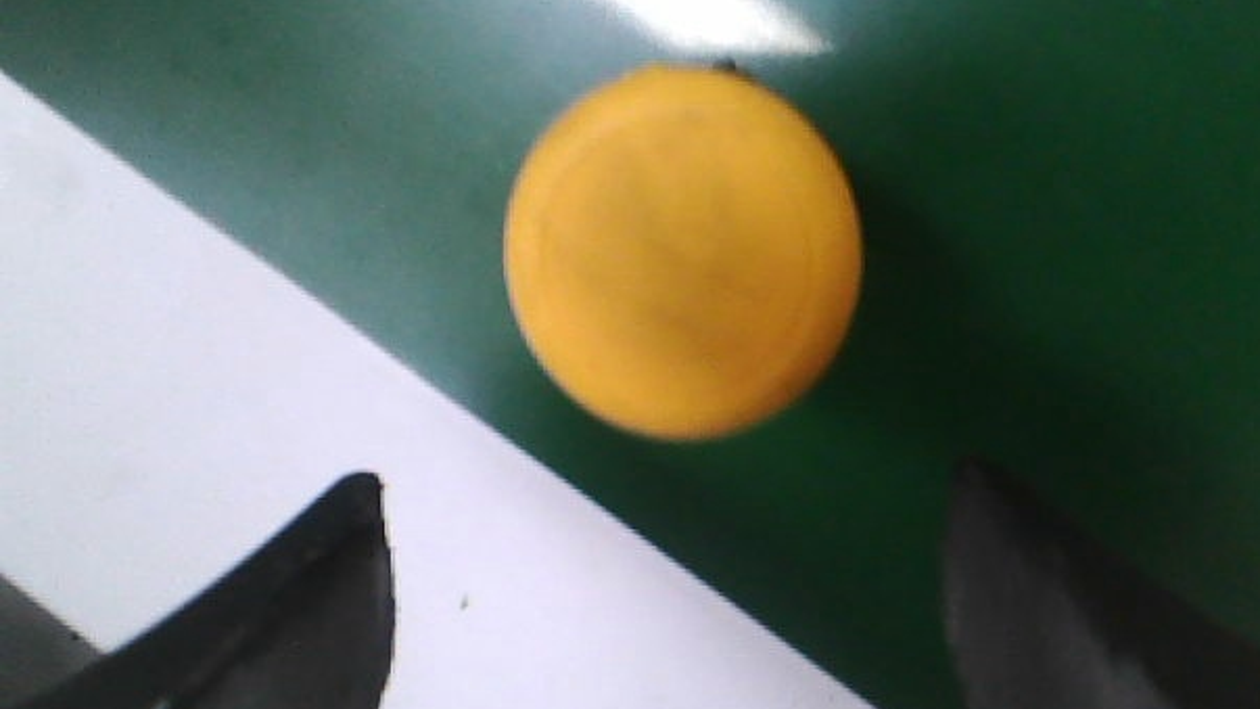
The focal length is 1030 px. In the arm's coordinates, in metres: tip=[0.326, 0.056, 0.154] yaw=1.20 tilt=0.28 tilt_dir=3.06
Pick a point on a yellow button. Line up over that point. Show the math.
Yellow button: pixel (684, 258)
Where the gripper would land: (715, 405)
Gap right in the image ~ -0.001 m
Gap up in the image ~ 0.032 m
Image right, in the arm's axes = (cos(yaw), sin(yaw)) = (cos(1.20), sin(1.20)) = (0.362, 0.932)
Image up, in the arm's axes = (-sin(yaw), cos(yaw)) = (-0.932, 0.362)
Move = gap right * image right + gap up * image up = -0.001 * (0.362, 0.932) + 0.032 * (-0.932, 0.362) = (-0.030, 0.011) m
Goal = tip + move = (0.326, 0.056) + (-0.030, 0.011) = (0.296, 0.067) m
Length of the move = sqrt((-0.030)**2 + 0.011**2) = 0.032 m
Lined up to begin with (within 0.02 m)? 0.032 >= 0.02, so no
